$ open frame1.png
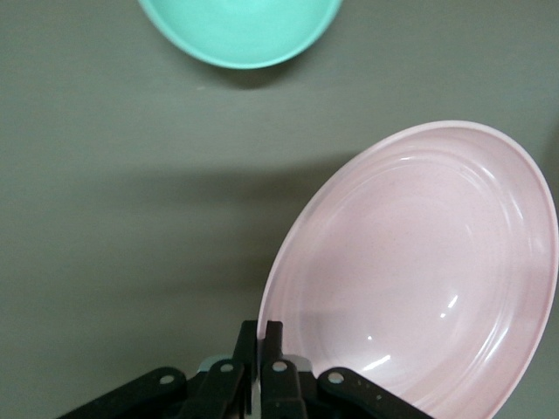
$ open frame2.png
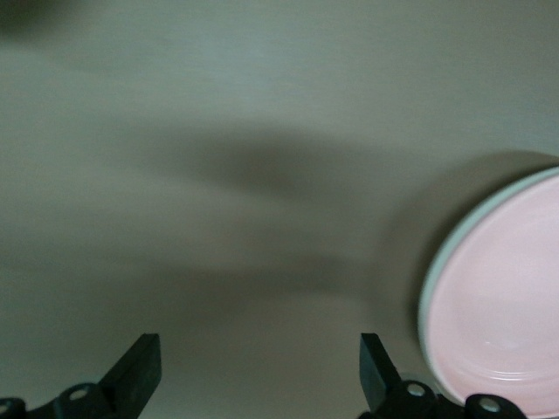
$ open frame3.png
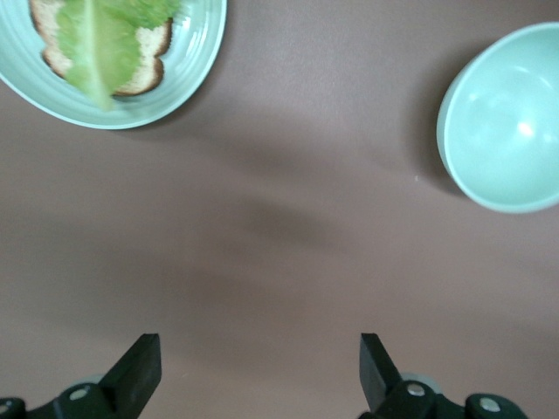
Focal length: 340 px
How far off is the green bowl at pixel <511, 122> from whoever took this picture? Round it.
Approximately 29 centimeters.
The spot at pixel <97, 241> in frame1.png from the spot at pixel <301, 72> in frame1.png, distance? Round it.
Approximately 22 centimeters.
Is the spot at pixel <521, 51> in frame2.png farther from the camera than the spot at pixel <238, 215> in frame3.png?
No.
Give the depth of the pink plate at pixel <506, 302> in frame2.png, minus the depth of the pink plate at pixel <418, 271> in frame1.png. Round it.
8 centimeters.
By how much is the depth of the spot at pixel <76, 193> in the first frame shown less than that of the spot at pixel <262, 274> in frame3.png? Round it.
7 centimeters.
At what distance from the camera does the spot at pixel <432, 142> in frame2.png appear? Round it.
Approximately 22 centimeters.
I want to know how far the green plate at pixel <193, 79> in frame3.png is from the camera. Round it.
Approximately 27 centimeters.
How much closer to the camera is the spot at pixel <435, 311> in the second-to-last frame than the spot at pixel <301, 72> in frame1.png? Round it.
4 centimeters.
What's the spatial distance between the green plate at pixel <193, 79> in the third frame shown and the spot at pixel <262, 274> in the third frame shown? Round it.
Approximately 19 centimeters.
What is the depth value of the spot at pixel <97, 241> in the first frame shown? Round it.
Approximately 29 centimeters.
